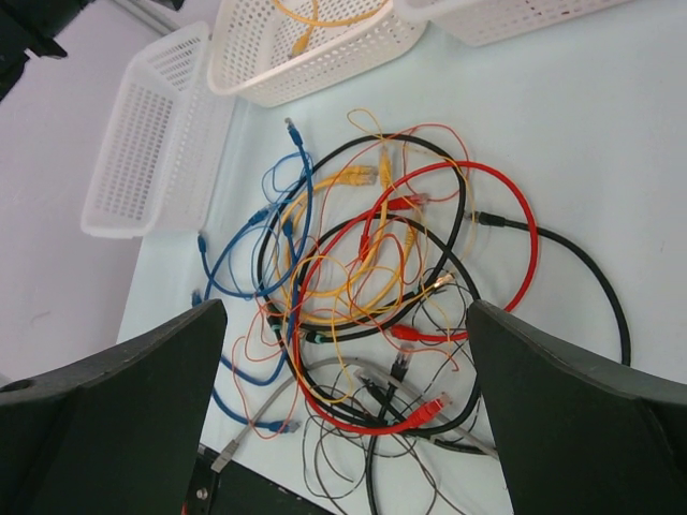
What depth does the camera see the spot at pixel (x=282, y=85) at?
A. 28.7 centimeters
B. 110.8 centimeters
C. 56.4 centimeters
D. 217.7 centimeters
C. 56.4 centimeters
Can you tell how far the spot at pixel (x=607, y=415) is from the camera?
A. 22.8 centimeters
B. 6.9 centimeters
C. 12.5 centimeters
B. 6.9 centimeters
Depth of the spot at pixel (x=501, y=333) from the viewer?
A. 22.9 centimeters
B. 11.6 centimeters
B. 11.6 centimeters
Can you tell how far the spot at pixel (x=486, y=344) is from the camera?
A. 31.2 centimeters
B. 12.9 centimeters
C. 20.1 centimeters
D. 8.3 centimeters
B. 12.9 centimeters
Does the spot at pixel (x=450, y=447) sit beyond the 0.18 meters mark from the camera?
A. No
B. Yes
B. Yes
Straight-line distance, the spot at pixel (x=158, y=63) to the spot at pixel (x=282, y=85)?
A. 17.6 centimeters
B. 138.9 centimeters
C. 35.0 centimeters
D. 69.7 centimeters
C. 35.0 centimeters
